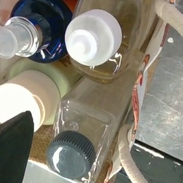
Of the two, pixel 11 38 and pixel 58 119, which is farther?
pixel 58 119

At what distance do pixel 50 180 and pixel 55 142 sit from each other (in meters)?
0.304

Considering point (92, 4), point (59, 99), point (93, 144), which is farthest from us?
point (59, 99)

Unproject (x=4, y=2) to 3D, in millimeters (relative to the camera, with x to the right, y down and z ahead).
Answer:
(-71, -73, 220)

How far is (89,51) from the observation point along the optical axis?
0.147 meters

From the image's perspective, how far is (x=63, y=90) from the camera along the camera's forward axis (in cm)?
23.7

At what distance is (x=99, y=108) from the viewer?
195 millimetres

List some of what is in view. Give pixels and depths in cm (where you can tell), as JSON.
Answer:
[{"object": "clear squarish dark-capped bottle", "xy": [71, 156]}, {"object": "beige white-capped bottle", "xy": [18, 105], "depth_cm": 21.8}, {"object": "slim amber bottle", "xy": [110, 9], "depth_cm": 16.7}]

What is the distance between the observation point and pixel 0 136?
0.363ft

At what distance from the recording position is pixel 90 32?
0.146 m

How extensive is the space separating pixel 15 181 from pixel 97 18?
0.094m

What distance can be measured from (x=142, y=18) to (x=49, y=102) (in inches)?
4.02

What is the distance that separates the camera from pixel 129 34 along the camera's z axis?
6.82 inches

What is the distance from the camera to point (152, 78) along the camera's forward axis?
33.5cm

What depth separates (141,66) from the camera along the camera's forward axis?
0.189 metres

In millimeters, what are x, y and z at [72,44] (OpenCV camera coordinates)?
(-10, -27, 152)

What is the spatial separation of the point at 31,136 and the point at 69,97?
0.177 ft

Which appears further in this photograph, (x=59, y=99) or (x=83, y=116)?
(x=59, y=99)
